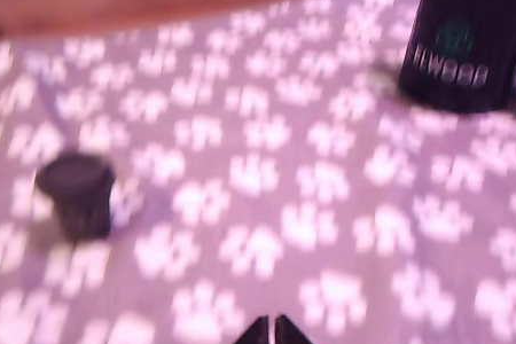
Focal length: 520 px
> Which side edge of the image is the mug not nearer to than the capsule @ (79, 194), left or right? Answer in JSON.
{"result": "left"}
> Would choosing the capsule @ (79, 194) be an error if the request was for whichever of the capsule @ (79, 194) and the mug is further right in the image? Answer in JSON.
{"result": "yes"}
